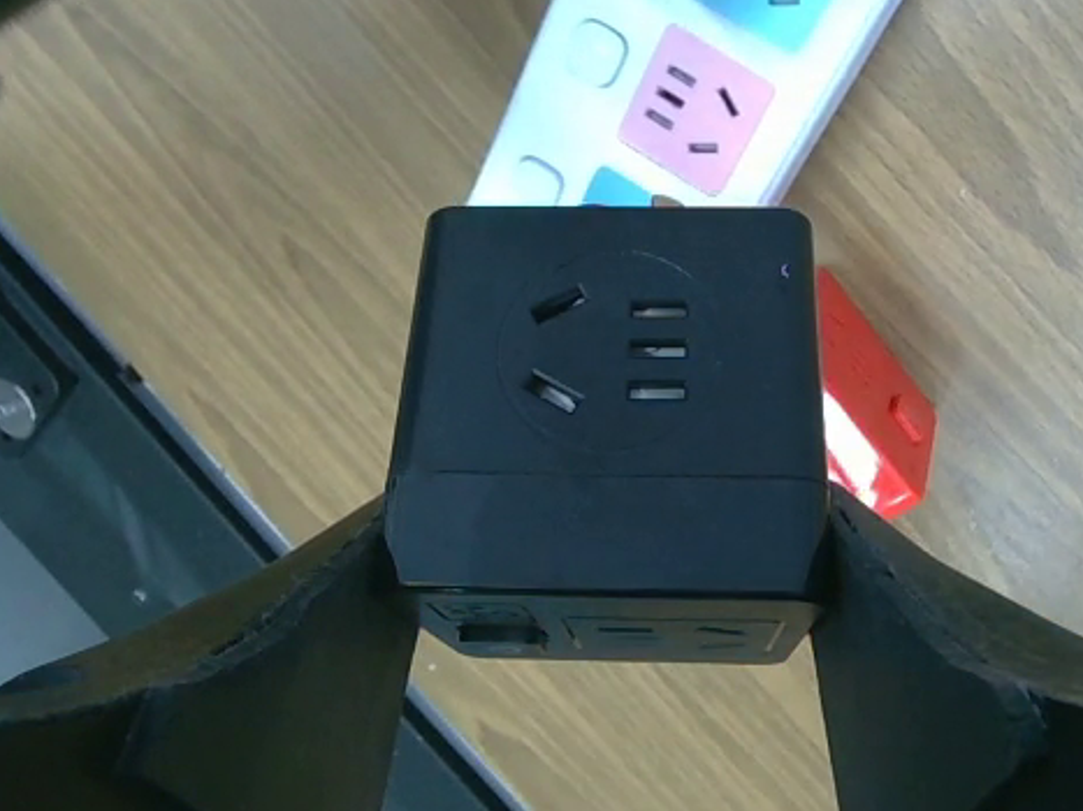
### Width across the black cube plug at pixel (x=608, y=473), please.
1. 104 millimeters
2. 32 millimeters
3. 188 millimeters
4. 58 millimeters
4

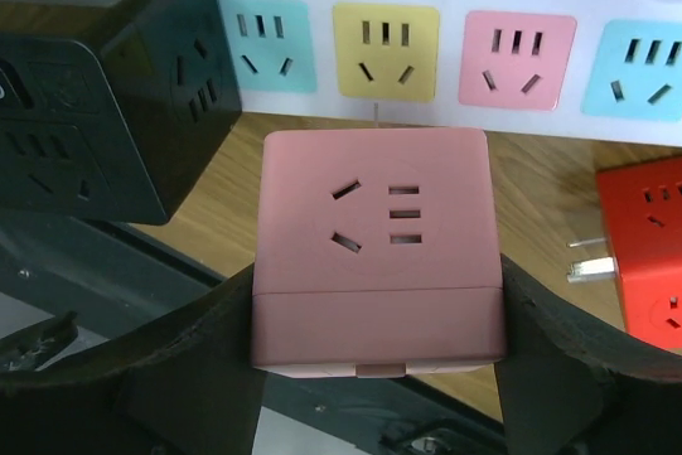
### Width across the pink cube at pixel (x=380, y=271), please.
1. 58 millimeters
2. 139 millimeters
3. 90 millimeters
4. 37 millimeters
1

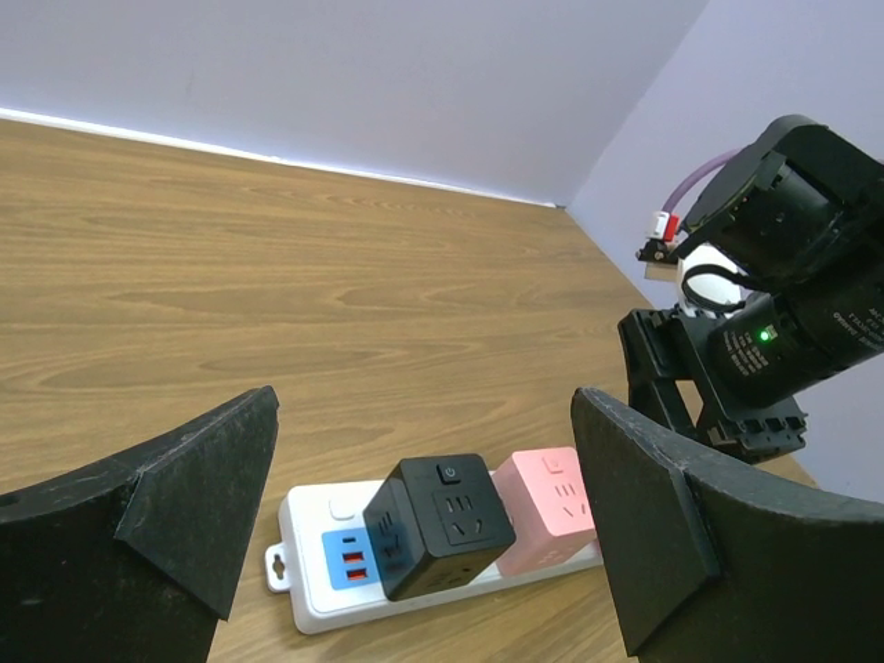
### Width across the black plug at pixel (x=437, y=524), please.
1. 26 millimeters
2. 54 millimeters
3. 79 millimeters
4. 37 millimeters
3

